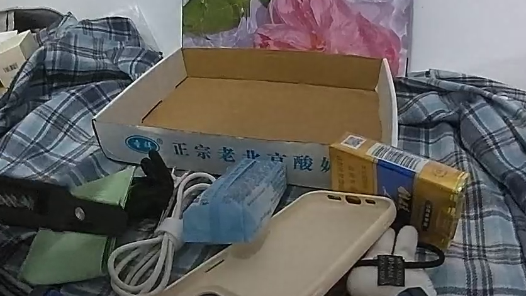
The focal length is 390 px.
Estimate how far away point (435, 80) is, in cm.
34.5
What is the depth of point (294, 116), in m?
0.36
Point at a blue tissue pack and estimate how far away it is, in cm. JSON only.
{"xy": [235, 206], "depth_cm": 20.9}
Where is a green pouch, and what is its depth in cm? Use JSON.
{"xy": [57, 257], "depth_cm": 21.9}
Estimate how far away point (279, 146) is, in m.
0.27
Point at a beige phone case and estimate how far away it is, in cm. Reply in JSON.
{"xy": [274, 278], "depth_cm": 19.4}
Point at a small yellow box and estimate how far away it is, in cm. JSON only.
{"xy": [428, 189], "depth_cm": 18.8}
